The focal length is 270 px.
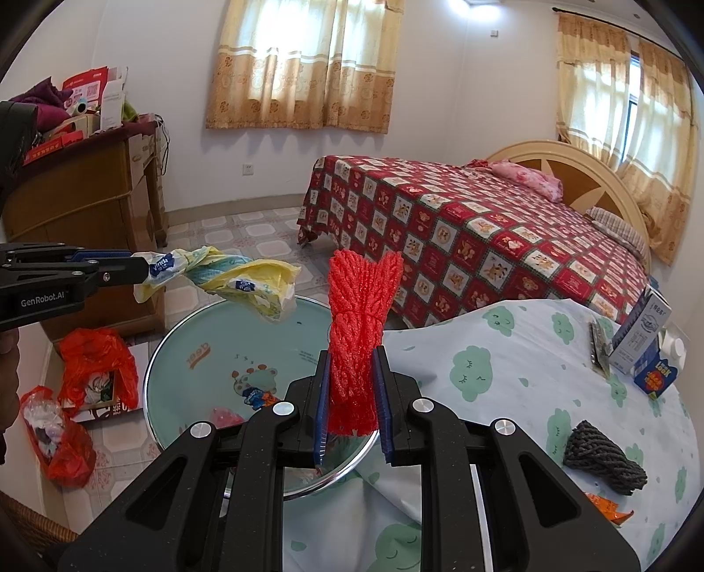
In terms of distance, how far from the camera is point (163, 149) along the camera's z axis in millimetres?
1321

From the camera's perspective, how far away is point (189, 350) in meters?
0.255

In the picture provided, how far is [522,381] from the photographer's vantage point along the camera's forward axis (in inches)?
8.69

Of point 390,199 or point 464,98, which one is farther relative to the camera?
point 464,98

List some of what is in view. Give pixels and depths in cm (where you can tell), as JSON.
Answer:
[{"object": "black foam net", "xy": [605, 458]}, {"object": "orange wrapper", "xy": [609, 512]}, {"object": "wooden cabinet", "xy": [88, 206]}, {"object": "cloud-print cloth", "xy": [505, 365], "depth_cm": 23.6}, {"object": "red foam net", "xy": [359, 317]}, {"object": "basin", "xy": [211, 352], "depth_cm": 28.8}]

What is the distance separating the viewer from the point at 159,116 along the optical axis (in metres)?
1.182

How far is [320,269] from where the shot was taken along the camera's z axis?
4.781ft

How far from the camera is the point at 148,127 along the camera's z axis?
0.837 m

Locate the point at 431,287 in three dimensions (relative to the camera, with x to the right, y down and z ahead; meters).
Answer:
(0.264, -0.006, 0.839)

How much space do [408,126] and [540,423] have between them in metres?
2.732

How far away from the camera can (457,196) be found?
838 mm

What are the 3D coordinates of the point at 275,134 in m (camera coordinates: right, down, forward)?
(-0.551, -1.163, 1.766)

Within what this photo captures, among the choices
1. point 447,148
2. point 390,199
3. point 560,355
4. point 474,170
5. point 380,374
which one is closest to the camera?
point 380,374

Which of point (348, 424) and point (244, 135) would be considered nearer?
point (348, 424)

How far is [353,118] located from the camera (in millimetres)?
1940

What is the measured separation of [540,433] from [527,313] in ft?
0.603

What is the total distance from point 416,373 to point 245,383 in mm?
244

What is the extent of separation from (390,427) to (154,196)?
1.758 m
